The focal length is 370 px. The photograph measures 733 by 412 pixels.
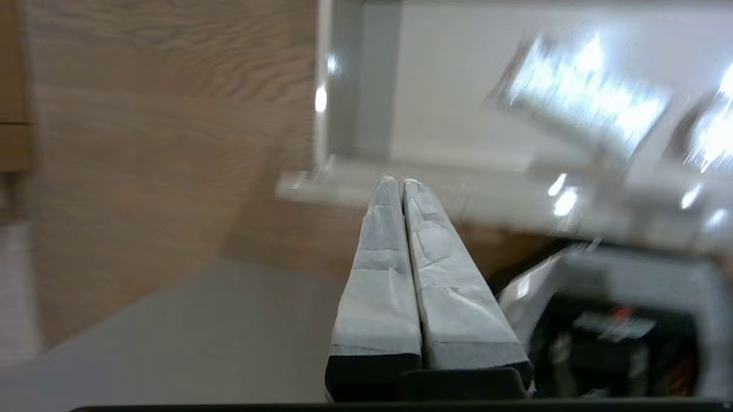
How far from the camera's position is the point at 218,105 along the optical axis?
113.3 cm

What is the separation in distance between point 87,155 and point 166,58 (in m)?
0.47

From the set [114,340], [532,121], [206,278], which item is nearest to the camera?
[532,121]

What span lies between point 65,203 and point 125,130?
40.3 cm

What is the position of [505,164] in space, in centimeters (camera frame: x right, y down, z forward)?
(22.3, -7.5, 59.7)

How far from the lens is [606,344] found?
30.07 inches

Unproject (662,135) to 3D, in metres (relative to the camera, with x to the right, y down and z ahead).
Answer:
(0.435, -0.111, 0.542)

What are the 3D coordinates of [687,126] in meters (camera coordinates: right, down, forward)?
(0.450, -0.118, 0.517)

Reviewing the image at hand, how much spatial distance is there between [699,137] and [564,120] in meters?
0.18

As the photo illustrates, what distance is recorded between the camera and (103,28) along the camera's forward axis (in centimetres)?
117.2

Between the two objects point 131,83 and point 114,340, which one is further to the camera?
point 131,83

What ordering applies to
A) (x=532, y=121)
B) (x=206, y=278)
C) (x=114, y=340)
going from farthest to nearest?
(x=206, y=278) > (x=114, y=340) > (x=532, y=121)

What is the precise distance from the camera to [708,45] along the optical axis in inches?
20.16

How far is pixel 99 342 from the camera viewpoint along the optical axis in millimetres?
755

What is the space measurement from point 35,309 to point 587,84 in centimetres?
199.8

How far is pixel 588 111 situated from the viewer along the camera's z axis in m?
0.51

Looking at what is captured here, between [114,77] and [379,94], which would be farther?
[114,77]

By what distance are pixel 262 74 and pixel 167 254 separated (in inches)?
27.84

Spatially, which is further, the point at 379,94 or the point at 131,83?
the point at 131,83

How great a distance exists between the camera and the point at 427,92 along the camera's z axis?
0.60 meters

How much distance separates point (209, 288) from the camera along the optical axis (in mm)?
1026

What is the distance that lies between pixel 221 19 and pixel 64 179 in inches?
32.99

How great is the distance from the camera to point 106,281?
1373 mm
